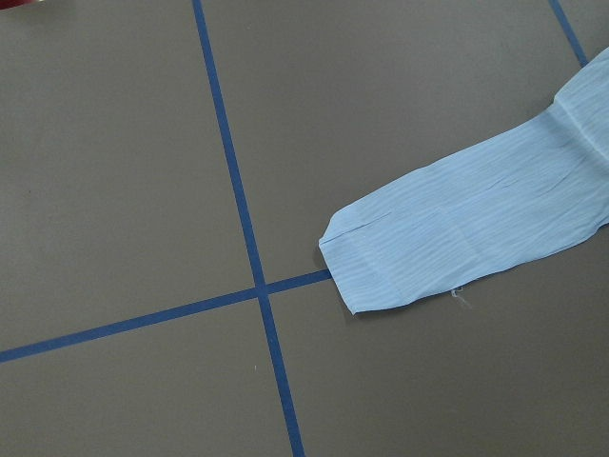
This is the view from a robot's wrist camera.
> What's the camera's distance to the spot at (18, 27)?
approx. 0.504 meters
> quick q: the spot at (392, 21) farther from cam than the spot at (454, 347)? Yes or no?
yes
> Report the depth value at the spot at (494, 443).
approx. 0.386 meters
> How far is the spot at (312, 107) from me, looking through this camera?
approx. 0.474 meters
> Could you check which is nearer to the camera, the spot at (494, 21) or the spot at (491, 255)?
the spot at (491, 255)
> how far apart the spot at (491, 255) and the spot at (312, 107)
approx. 0.237 meters
